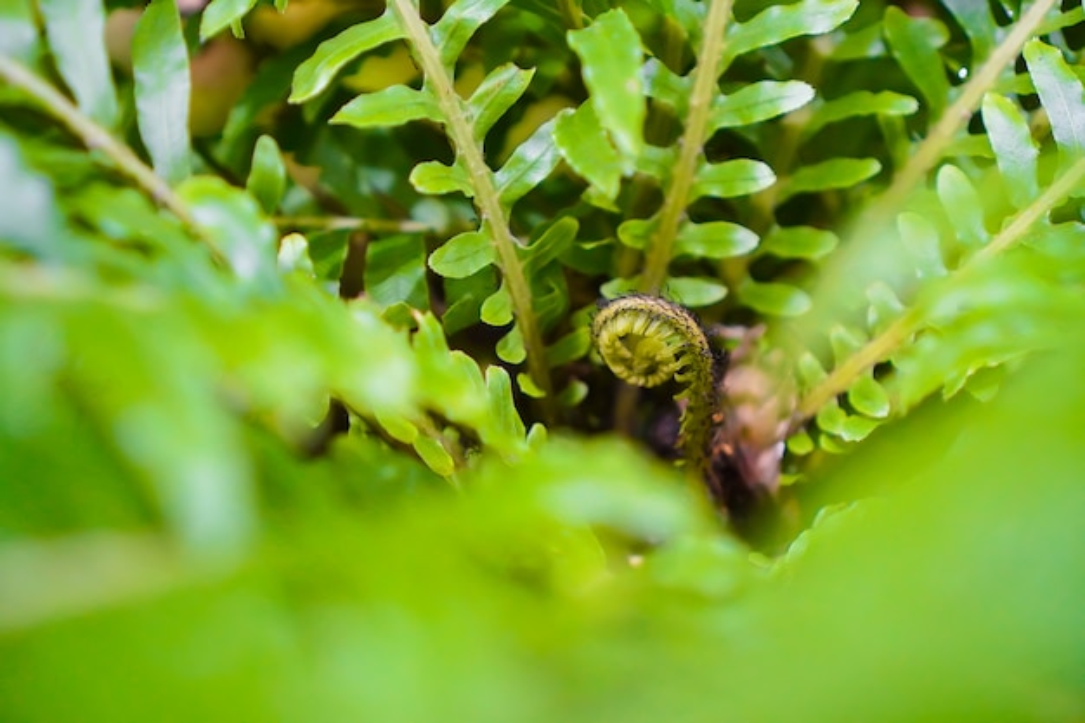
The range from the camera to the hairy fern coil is 463mm.
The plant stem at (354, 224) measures 4mm across.
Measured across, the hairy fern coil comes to 25mm.
